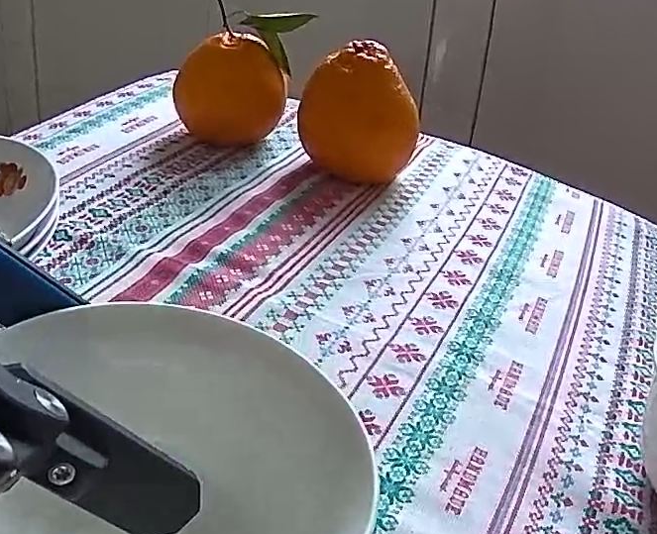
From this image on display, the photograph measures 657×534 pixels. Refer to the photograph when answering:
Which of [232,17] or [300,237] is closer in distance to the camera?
[300,237]

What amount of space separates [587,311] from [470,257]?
0.254ft

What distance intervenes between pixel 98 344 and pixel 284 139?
400mm

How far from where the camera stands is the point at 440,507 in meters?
0.27

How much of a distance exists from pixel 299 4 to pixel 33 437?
112.6 cm

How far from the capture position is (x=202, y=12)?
1199mm

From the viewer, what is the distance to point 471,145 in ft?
3.78

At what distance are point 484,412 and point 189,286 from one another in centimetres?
15.6

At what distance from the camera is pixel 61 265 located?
1.201 feet

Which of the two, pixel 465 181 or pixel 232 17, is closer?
pixel 465 181

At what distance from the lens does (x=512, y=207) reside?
0.52 meters

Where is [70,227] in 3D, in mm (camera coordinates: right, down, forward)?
(-144, -25, 401)

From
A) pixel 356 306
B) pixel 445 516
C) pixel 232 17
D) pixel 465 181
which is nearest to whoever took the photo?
pixel 445 516

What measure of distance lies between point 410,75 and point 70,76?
25.86 inches

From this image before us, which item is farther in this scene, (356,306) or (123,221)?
(123,221)

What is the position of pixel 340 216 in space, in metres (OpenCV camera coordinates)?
(0.008, -0.031, 0.459)

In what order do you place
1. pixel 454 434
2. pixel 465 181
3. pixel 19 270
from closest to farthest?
1. pixel 19 270
2. pixel 454 434
3. pixel 465 181

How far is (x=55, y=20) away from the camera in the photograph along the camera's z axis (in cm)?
129.4

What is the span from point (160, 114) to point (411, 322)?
0.30m

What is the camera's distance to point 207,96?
1.646ft

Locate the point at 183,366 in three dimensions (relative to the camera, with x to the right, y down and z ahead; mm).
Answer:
(-36, 25, 181)

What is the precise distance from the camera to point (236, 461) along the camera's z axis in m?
0.17

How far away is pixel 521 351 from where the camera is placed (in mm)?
367
